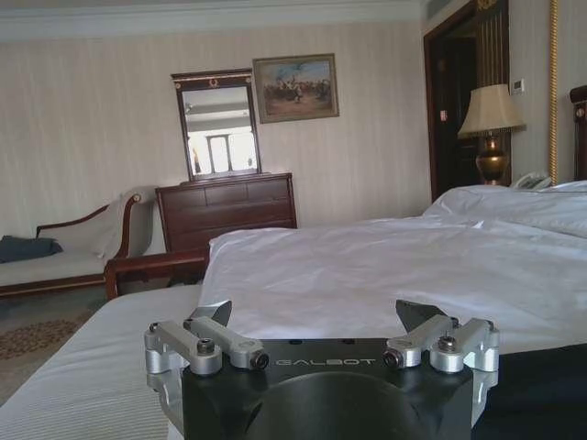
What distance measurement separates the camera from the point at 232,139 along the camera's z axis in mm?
3468

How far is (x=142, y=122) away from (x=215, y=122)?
2.180 feet

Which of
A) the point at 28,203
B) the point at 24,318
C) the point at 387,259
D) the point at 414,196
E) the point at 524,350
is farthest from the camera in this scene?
the point at 414,196

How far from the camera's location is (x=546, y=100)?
7.652 ft

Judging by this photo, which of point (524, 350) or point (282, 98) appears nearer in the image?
point (524, 350)

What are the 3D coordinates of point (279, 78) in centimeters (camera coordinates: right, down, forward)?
(-15.6, -141.5, 349.6)

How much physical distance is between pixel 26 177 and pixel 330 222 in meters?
2.88

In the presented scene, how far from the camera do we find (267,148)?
3571 mm

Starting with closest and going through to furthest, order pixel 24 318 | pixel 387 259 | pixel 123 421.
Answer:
pixel 123 421 → pixel 387 259 → pixel 24 318

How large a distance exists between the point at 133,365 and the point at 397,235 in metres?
0.94

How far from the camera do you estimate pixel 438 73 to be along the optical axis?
3.61 metres

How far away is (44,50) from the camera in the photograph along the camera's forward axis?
315.0 cm

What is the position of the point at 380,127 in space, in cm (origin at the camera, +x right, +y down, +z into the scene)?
(87.4, -99.9, 373.4)

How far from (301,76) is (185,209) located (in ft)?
5.61

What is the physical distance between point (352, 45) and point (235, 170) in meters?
1.71

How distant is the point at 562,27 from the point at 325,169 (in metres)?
2.10

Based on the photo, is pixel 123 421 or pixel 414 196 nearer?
pixel 123 421

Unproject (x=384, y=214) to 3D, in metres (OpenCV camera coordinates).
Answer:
(0.952, -0.103, 3.868)

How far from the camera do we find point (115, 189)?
3380 millimetres

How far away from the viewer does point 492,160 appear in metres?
2.53

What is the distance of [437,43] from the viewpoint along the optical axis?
3558 millimetres

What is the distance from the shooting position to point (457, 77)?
139.65 inches

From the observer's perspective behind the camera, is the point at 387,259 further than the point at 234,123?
No
